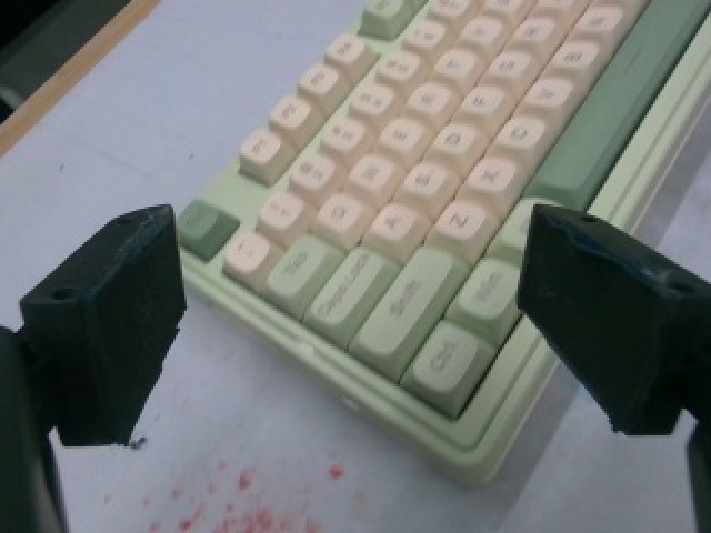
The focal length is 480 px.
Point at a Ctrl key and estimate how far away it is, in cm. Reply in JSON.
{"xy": [452, 360], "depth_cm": 12.8}
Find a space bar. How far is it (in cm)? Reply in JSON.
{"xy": [569, 176], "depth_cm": 14.4}
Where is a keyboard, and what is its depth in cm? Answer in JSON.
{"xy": [474, 109], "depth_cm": 16.8}
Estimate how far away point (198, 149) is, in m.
0.266
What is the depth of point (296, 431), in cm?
16.3
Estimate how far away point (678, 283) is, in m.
0.071
